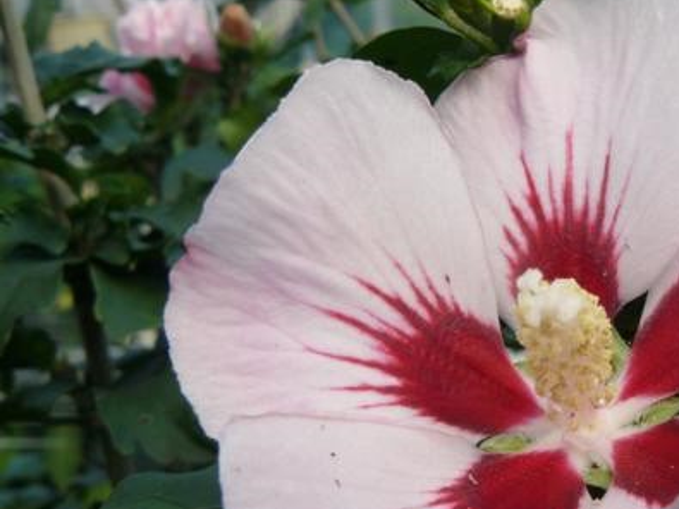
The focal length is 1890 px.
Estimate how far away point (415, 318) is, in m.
0.262
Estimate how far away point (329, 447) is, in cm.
24.0
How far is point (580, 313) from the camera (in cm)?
26.2
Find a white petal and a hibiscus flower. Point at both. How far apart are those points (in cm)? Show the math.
White petal: pixel (341, 270), depth: about 25.3 cm
Hibiscus flower: pixel (552, 260), depth: about 27.1 cm
Difference across the image: about 2.8 cm
Depth difference = 27.1 - 25.3 = 1.8 cm
Straight-line distance = sqrt(difference across the image^2 + depth difference^2) = sqrt(2.8^2 + 1.8^2) = 3.3 cm
